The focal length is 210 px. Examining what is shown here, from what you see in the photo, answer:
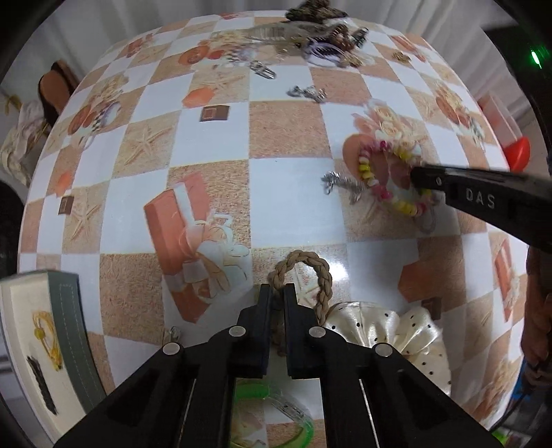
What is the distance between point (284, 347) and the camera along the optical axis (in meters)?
0.126

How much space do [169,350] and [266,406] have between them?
101 millimetres

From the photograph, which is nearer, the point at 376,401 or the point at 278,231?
the point at 376,401

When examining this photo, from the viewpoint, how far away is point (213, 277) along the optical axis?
133mm

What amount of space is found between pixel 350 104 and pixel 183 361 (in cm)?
23.2

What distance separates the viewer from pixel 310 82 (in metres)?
0.177

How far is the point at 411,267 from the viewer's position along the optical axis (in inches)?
5.58

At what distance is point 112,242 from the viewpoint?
13.2 cm

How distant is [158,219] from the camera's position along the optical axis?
13.9cm

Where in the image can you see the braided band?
(311,272)

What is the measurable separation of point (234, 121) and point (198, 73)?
0.099m

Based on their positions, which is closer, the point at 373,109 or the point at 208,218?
the point at 208,218

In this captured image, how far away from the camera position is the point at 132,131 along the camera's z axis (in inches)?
6.08

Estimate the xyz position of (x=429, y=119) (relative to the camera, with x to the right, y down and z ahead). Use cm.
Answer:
(18.3, -14.0, 18.0)

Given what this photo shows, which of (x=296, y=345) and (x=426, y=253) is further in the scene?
(x=426, y=253)

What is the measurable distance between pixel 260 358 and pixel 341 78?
0.847ft

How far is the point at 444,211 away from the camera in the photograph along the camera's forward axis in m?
0.154

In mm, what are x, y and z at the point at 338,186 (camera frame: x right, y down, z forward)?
(45, -36, 151)
